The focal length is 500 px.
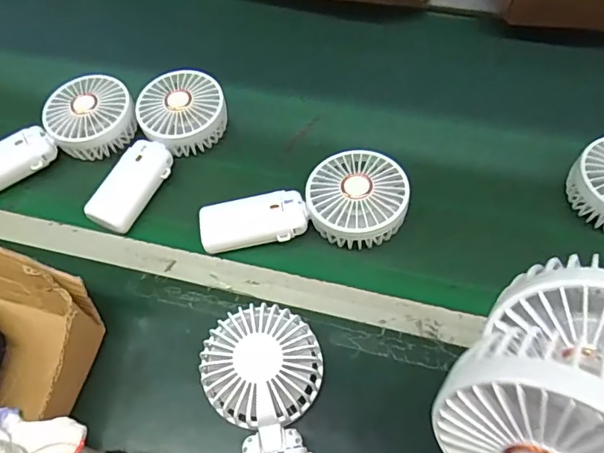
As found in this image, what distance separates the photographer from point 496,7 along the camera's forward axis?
2.005 ft

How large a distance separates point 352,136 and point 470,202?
0.459 feet

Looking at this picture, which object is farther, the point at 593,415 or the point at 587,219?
the point at 587,219

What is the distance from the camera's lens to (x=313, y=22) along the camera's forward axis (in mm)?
725

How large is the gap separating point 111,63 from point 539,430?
81.7 centimetres

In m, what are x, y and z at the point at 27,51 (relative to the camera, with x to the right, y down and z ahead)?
(-0.422, -0.268, 0.775)

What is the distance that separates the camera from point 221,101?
50.4cm

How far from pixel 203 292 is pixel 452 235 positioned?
0.224 meters

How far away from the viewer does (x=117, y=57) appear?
2.672 ft

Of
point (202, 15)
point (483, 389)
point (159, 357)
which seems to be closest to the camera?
point (483, 389)

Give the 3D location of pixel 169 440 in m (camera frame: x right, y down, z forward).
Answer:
(-0.097, 0.157, 0.359)

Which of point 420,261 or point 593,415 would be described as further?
point 420,261

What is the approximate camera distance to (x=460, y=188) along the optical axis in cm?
48.3

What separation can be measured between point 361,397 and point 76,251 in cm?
27.7

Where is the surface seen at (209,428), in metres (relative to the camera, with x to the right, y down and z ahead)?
(-0.068, 0.149, 0.362)

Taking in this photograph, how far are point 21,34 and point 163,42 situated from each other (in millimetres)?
210

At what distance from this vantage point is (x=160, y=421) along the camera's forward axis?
1.207 feet

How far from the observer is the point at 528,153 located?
524mm

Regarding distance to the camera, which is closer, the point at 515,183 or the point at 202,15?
the point at 515,183

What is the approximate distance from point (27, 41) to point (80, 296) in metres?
0.580

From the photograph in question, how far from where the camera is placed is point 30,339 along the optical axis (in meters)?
0.396

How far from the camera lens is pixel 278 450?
328mm

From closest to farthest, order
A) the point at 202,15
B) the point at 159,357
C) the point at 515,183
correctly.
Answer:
the point at 159,357 < the point at 515,183 < the point at 202,15
